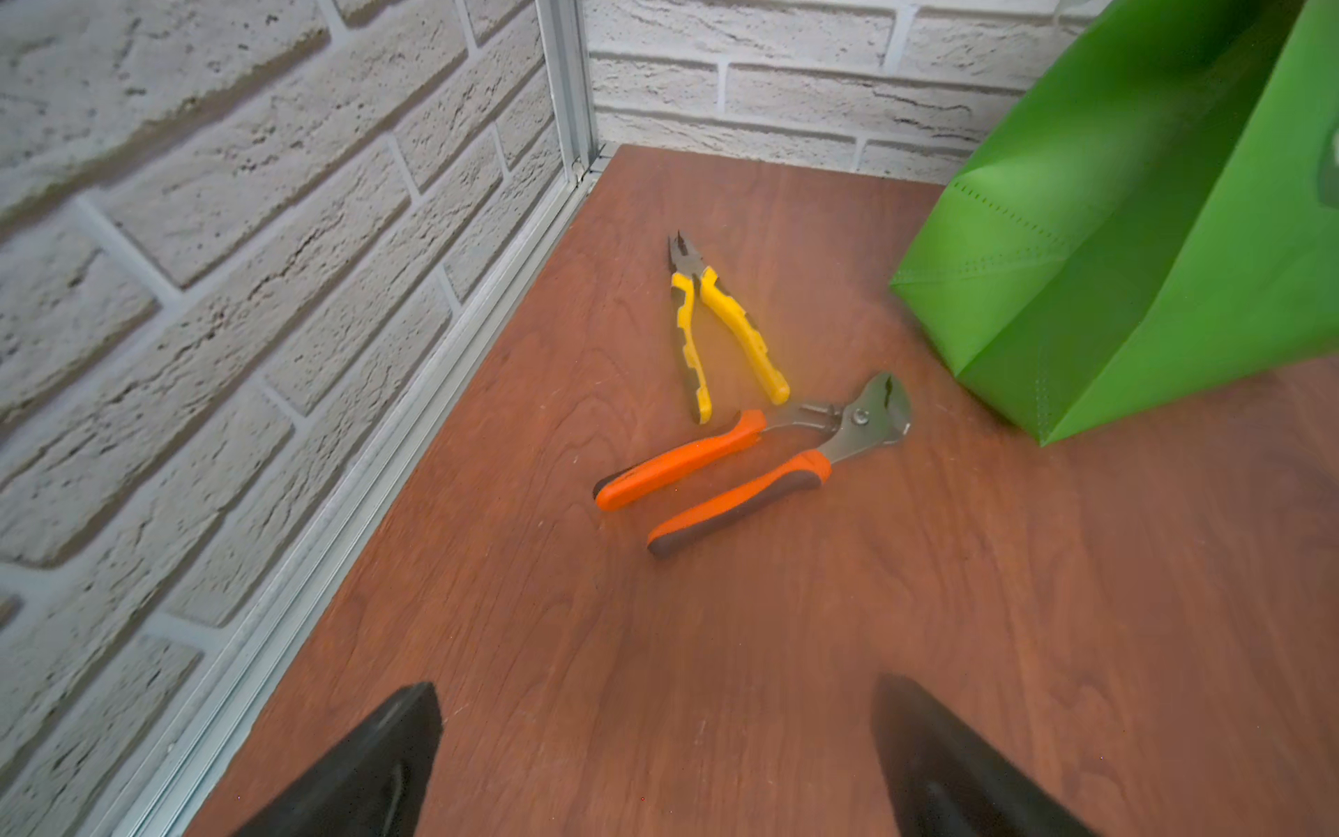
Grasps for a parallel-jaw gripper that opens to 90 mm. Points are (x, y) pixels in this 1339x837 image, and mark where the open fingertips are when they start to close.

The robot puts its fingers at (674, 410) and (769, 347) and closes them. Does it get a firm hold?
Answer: Yes

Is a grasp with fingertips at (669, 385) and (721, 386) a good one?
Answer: Yes

